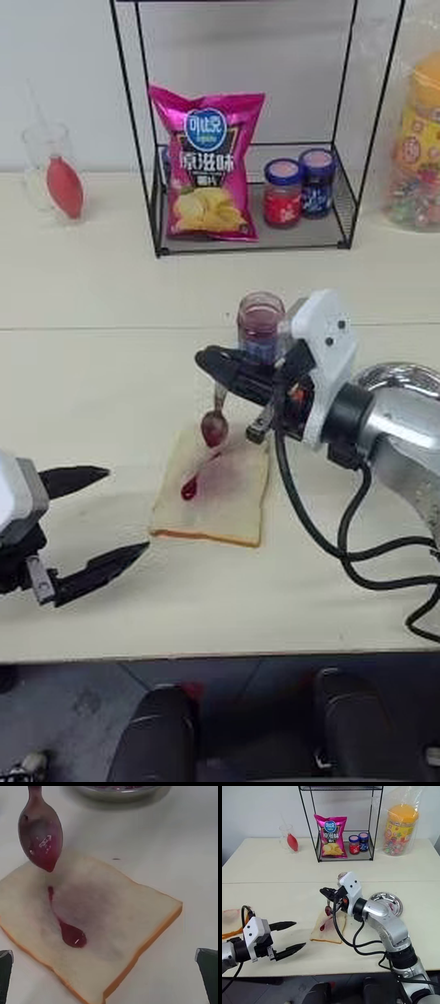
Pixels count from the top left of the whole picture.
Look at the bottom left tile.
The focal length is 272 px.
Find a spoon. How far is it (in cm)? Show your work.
Pixel: (41, 837)
Edge pixels: (18, 820), (59, 820)
Span in the image = 59 - 18 = 41 px
Actual span: about 2.6 cm
Depth = focal length * actual span / span in the image = 272 * 2.6 / 41 = 17.2 cm
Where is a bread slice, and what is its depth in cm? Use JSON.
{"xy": [97, 916], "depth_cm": 20.9}
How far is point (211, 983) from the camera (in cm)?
9.2
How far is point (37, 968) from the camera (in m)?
0.195
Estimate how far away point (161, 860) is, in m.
0.258
